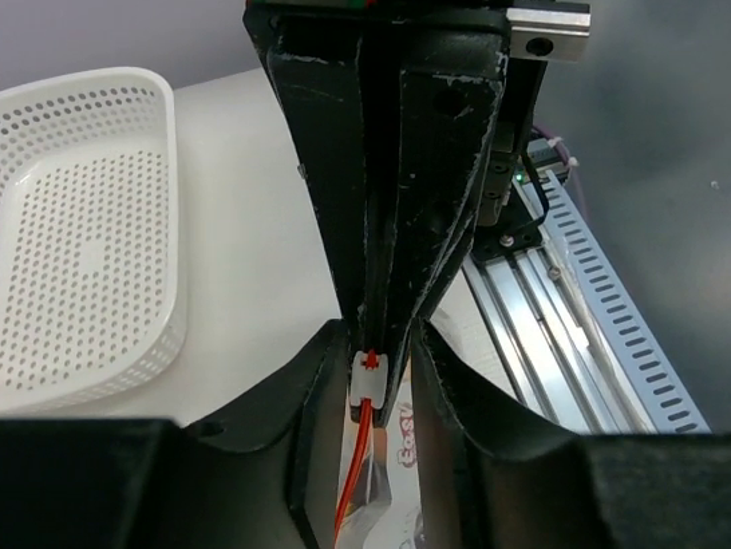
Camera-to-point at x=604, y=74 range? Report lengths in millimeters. 603 millimeters
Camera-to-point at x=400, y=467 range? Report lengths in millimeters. 415 millimeters
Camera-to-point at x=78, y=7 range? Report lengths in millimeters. 580 millimeters
